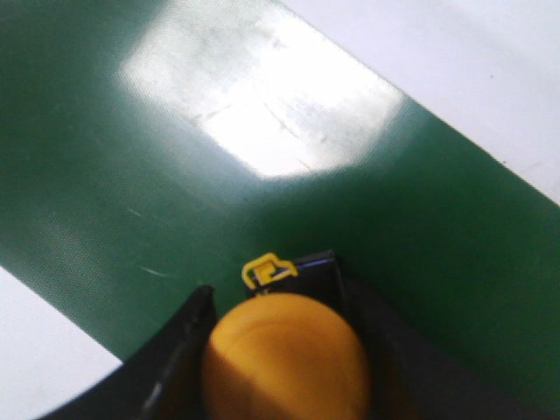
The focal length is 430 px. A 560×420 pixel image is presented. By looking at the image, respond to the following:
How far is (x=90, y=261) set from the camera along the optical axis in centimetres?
17.2

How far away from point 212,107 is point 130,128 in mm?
34

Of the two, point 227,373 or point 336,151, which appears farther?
point 336,151

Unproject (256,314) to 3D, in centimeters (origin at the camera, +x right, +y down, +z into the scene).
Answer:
(-0.4, 2.4, 9.1)

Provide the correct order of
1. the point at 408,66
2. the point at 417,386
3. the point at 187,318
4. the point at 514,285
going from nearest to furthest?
1. the point at 417,386
2. the point at 187,318
3. the point at 514,285
4. the point at 408,66

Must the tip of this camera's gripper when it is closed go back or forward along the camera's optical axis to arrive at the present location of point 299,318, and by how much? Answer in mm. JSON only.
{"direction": "back", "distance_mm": 27}

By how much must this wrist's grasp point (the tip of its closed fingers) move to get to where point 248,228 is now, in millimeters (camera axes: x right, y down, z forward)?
(-14, -21, 51)

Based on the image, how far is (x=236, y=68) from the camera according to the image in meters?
0.168

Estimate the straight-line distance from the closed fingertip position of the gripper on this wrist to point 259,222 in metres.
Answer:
0.057

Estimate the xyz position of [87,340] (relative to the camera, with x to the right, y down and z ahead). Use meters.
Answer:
(-0.107, 0.080, 0.246)

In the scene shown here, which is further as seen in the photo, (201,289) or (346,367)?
(201,289)

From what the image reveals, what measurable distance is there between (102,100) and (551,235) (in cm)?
17.8

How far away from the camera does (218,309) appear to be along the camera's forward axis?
16.9cm

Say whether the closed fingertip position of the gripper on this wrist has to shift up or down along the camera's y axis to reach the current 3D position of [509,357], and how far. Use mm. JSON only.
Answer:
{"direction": "down", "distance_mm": 27}

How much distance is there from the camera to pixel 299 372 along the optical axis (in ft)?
0.273

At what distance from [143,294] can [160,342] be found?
0.300 feet

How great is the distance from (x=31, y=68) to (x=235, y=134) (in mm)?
87

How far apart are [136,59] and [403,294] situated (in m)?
0.138

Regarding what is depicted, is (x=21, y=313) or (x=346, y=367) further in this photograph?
(x=21, y=313)

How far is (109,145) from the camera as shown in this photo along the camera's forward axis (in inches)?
6.76

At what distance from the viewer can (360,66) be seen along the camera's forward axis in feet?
0.537

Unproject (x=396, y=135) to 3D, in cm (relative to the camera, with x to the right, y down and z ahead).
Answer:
(4.5, -2.4, 16.3)

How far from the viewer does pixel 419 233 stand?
0.163 metres

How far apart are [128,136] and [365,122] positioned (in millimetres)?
93

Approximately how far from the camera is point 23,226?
0.174m

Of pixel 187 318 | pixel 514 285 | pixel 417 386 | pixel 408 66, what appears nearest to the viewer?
pixel 417 386

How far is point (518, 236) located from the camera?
0.161 meters
